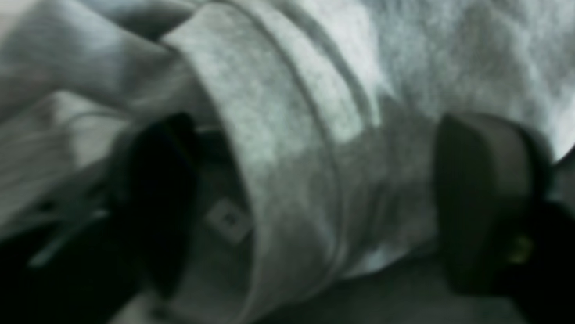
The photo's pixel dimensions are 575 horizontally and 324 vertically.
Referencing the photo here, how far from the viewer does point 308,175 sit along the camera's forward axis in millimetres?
96

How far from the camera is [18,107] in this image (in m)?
0.126

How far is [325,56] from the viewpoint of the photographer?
10.1 centimetres

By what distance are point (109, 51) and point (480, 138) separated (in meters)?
0.101

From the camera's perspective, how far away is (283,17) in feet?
0.333

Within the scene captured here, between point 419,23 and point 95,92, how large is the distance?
0.091m

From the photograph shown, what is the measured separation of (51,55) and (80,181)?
5.6cm

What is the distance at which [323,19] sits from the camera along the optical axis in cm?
10.0

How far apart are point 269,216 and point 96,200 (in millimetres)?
33

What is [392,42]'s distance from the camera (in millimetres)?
106

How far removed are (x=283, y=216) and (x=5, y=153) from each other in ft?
0.264

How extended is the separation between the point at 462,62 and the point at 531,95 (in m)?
0.018

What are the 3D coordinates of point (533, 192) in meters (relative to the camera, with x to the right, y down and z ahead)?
(0.044, 0.005, 0.072)

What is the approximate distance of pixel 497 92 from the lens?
0.331ft

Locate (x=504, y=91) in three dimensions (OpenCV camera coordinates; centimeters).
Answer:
(5.4, -1.7, 10.0)

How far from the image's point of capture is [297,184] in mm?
95

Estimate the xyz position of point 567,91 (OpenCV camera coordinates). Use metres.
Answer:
(0.068, -0.017, 0.097)

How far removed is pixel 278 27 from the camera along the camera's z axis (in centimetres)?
10.0
